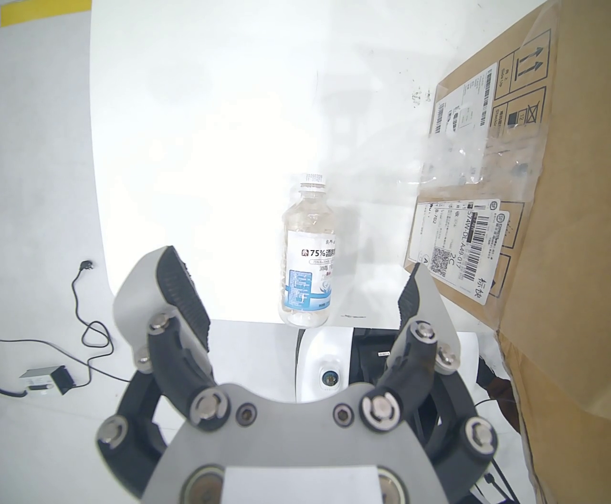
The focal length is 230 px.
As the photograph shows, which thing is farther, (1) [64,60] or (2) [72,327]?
(2) [72,327]

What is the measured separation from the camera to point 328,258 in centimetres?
25.5

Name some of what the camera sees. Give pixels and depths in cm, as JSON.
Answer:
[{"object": "bottle", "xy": [308, 248], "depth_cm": 24.5}]

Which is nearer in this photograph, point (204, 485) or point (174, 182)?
point (204, 485)

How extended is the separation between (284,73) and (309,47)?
40 millimetres

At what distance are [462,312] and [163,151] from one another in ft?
1.506

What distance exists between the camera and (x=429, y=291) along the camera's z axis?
106 mm

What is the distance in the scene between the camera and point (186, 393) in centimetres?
6.5

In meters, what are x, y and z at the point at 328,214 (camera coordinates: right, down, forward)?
(0.036, -0.046, 0.257)

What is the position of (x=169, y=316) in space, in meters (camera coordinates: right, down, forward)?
(-0.048, 0.023, 0.084)

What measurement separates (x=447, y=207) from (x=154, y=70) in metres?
0.367

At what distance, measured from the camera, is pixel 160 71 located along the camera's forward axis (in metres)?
0.257

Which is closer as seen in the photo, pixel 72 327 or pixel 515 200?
pixel 515 200

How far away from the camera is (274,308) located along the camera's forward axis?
0.336 meters

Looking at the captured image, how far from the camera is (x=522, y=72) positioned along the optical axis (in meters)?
0.130

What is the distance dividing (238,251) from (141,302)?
0.760ft

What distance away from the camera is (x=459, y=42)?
24.9cm

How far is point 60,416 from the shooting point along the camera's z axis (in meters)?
1.106
